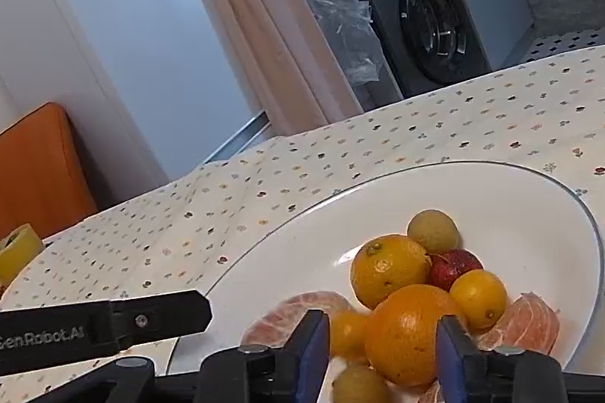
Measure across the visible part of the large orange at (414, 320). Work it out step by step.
Actual size ≈ 4.1 cm
Endpoints: (385, 378), (433, 286)
Size in pixels = √((433 − 385)² + (378 − 286)²) = 104 px
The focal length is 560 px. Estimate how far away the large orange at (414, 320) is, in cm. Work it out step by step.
Depth = focal length × actual size / size in pixels = 560 × 4.1 / 104 = 22.1 cm
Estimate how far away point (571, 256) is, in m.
0.220
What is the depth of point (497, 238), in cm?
26.9
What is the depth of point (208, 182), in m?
0.536
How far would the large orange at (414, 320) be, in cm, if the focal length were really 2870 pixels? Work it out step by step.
Depth = focal length × actual size / size in pixels = 2870 × 4.1 / 104 = 113.1 cm
